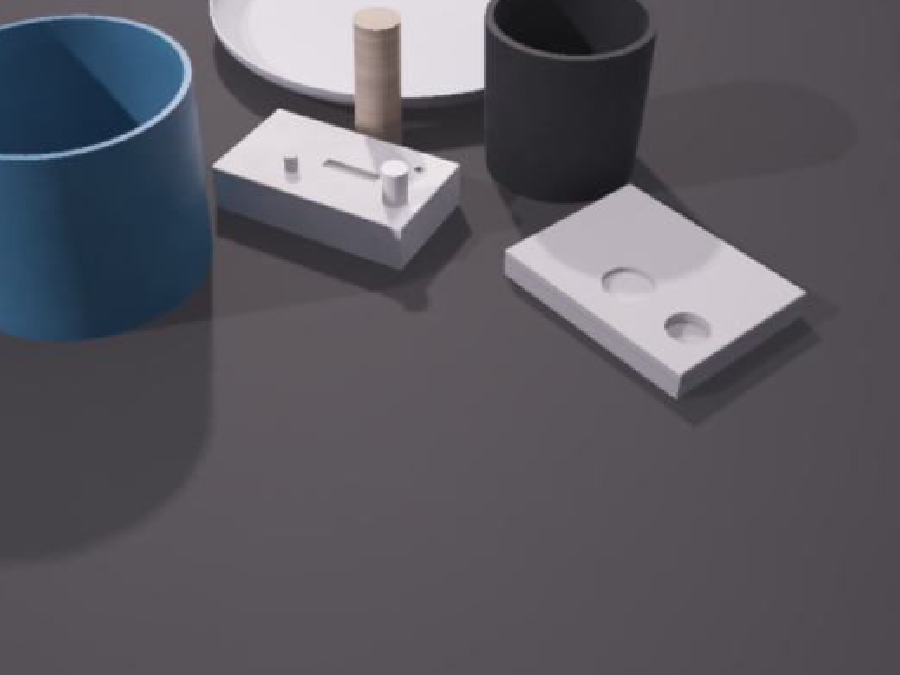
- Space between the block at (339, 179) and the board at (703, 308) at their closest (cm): 4.2
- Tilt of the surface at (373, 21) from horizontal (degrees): 2
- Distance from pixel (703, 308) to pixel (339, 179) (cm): 17.6
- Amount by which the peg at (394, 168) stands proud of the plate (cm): 1.8
